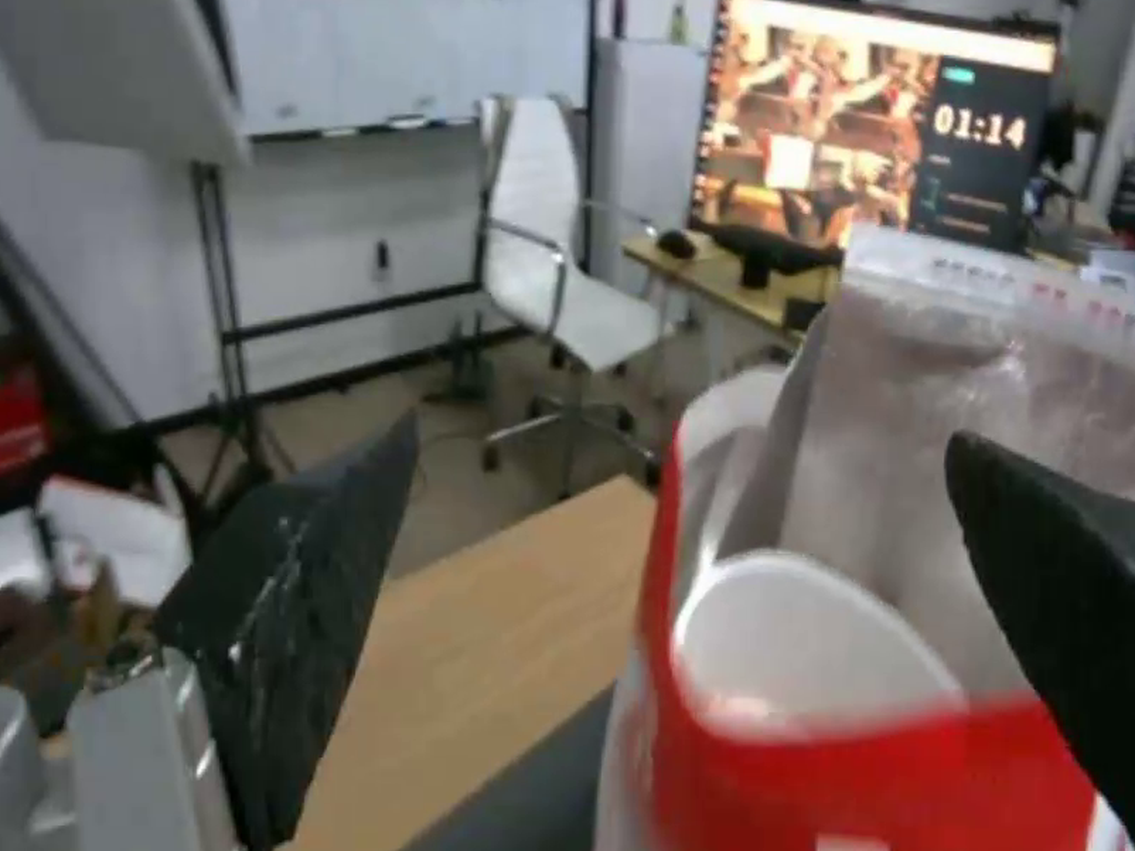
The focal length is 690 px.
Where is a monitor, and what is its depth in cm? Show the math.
Location: (847, 113)
Opposite edges: (703, 107), (1035, 151)
Apparent size = sqrt((1035 - 703)^2 + (151 - 107)^2) = 335 px
Physical size ≈ 61.3 cm
Depth = focal length * physical size / apparent size = 690 * 61.3 / 335 = 126.3 cm
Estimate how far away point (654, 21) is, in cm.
333.2
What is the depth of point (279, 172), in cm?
253.3
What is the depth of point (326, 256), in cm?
274.3
